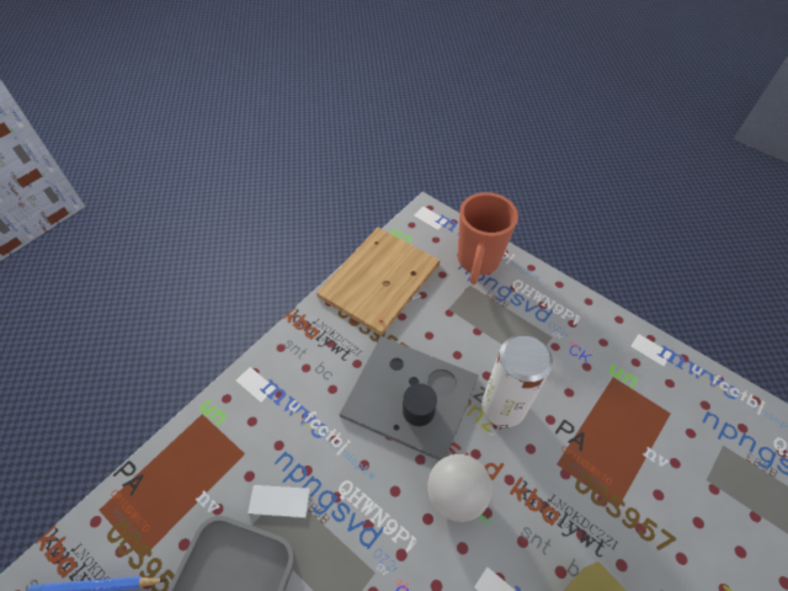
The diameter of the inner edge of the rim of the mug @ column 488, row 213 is 6.6 centimetres.
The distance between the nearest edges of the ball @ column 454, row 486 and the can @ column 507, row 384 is 6.1 centimetres.
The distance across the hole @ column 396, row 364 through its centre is 1.8 centimetres.
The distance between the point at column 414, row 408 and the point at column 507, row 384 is 11.3 centimetres.
